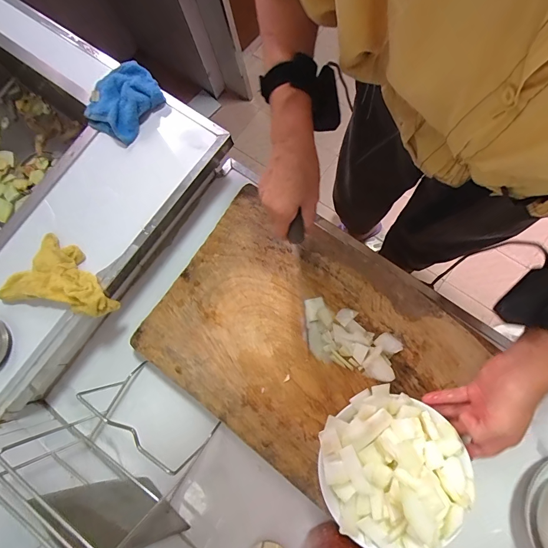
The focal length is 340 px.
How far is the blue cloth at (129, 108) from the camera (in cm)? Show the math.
Edges: (147, 69), (97, 130)
True size ≈ 12.0 cm
Size in the image = sqrt((147 - 97)^2 + (130 - 69)^2) = 79 px
Depth = focal length * true size / size in the image = 340 * 12.0 / 79 = 51.6 cm
